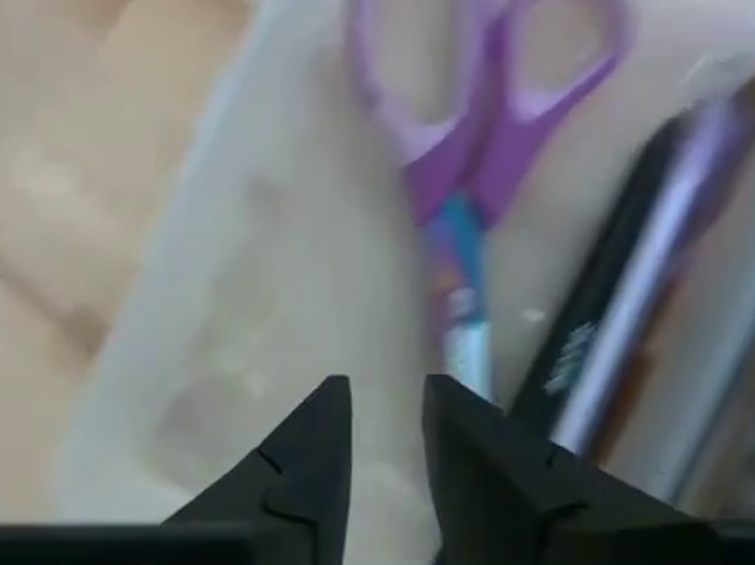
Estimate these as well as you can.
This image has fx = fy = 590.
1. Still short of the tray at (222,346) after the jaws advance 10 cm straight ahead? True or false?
false
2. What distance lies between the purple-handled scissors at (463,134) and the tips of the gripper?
8.5 cm
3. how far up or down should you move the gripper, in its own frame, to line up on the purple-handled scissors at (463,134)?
up: 4.5 cm
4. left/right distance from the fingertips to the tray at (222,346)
left: 4.6 cm
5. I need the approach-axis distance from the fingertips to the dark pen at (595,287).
5.0 cm
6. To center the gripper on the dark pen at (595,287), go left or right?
right
